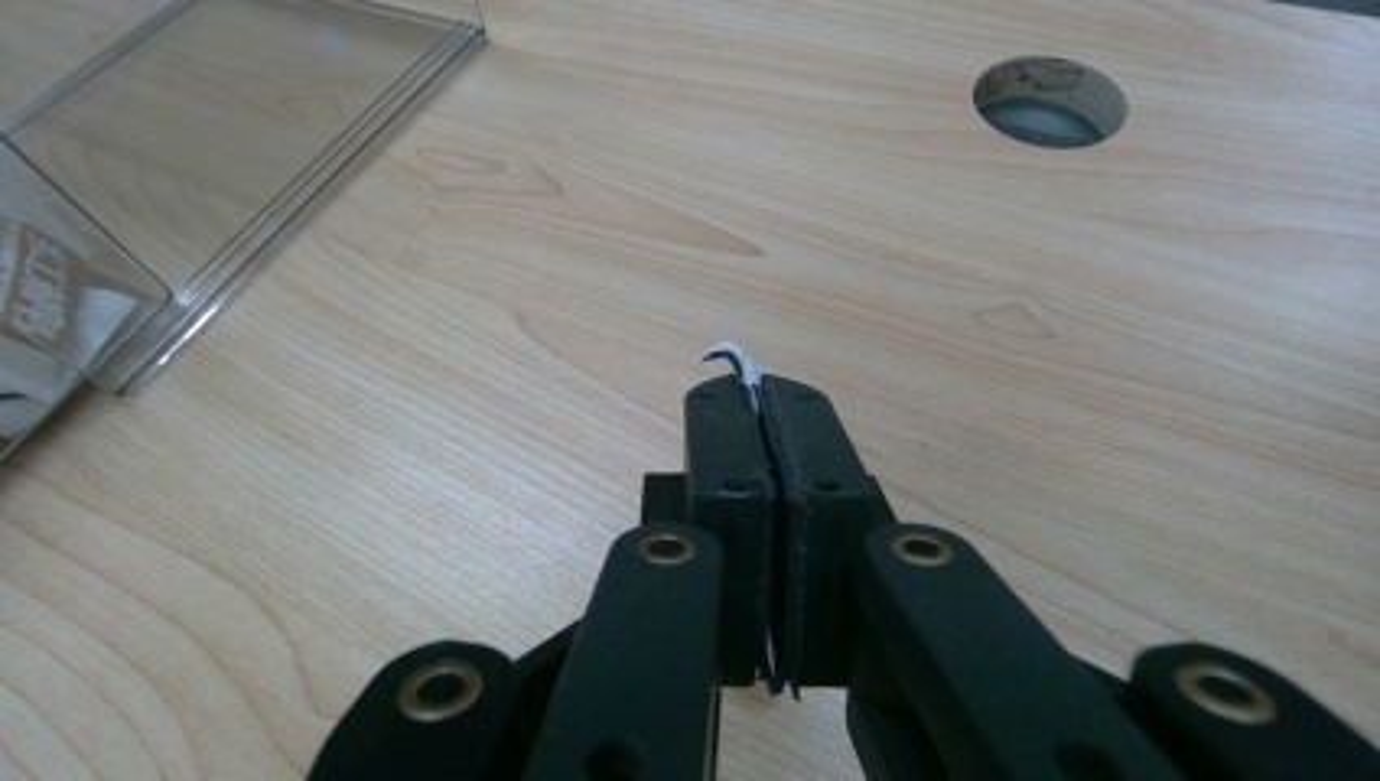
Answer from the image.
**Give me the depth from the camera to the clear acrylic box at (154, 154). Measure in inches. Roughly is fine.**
About 10 in

